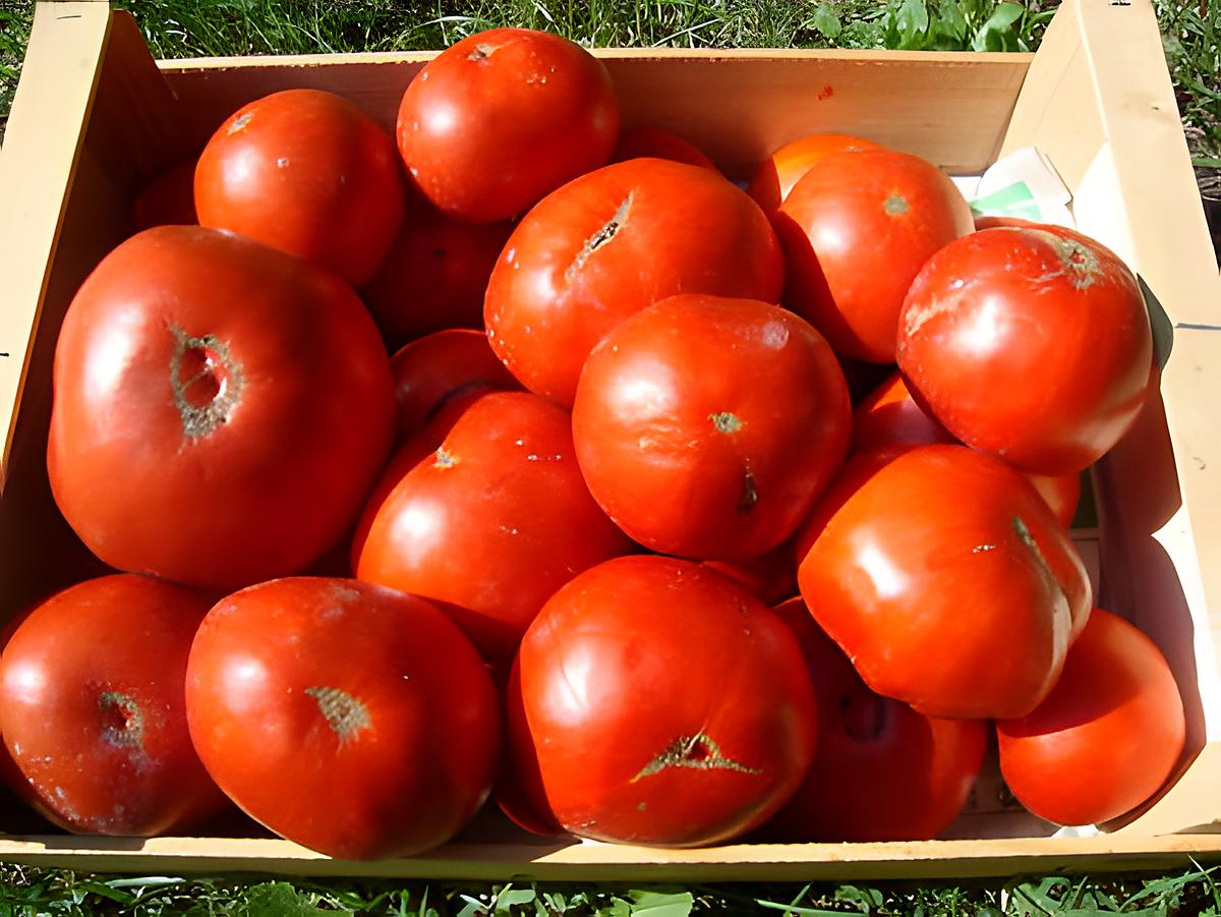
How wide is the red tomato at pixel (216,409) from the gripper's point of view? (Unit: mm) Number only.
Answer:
108
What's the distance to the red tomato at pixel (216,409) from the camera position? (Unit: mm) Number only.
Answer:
494
